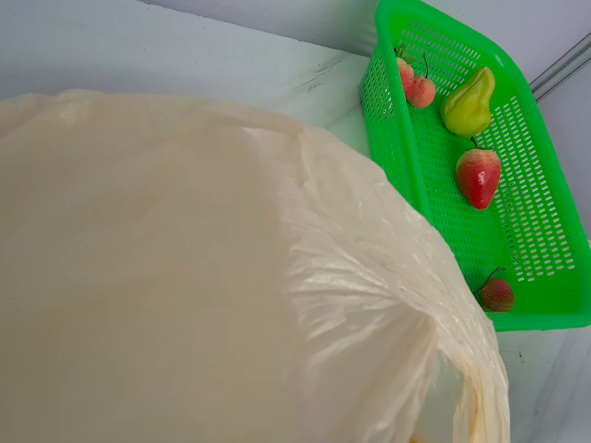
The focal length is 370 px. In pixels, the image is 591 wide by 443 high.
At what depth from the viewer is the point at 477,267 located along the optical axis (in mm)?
446

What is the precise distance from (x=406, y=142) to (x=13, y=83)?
32.0 cm

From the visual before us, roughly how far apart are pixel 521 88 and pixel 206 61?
417 mm

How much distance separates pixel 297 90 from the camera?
1.465 ft

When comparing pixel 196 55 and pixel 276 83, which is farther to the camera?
pixel 276 83

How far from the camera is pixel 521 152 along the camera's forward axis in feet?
1.578

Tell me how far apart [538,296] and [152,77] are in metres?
0.491

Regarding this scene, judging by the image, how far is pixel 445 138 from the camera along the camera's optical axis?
0.524m

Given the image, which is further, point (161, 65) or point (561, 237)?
point (561, 237)

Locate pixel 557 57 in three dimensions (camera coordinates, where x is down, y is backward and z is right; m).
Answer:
(-0.292, -0.665, 0.501)

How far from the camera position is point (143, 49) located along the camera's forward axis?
384 millimetres

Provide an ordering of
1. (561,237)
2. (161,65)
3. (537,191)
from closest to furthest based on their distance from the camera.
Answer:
(161,65) < (561,237) < (537,191)

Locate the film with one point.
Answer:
(110, 322)

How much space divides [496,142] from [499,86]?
0.236 ft

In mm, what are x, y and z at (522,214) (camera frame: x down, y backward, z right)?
(-9, -469, 310)

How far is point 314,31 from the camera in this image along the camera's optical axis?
0.502 m

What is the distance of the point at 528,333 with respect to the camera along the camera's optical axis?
445 millimetres

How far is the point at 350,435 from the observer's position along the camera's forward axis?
8.8 cm
